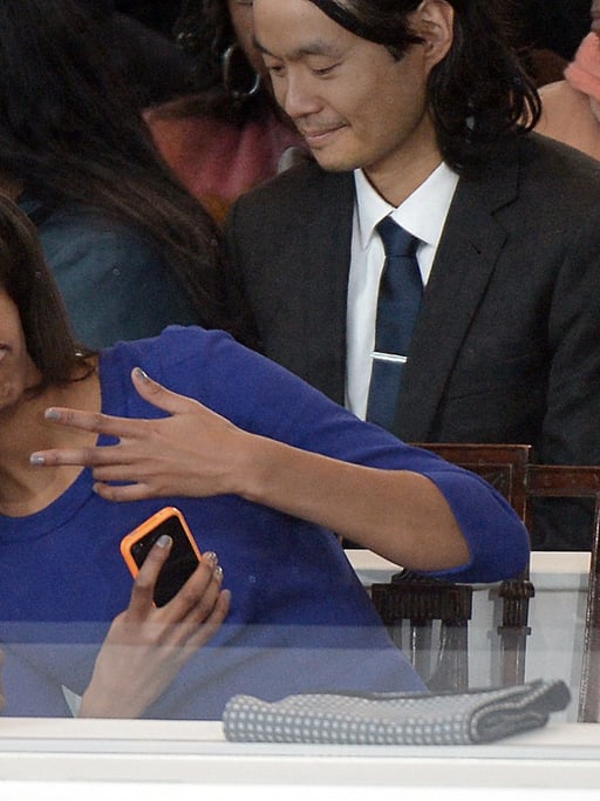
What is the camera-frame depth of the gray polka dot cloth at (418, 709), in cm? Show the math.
Opposite edges: (222, 726), (565, 709)
True size across the view ≈ 34.2 cm
Size in pixels = √((565 − 222)² + (726 − 709)²) = 343 px
Focal length ≈ 10240 px
Depth = focal length × true size ÷ size in pixels = 10240 × 34.2 ÷ 343 = 1021.0 cm
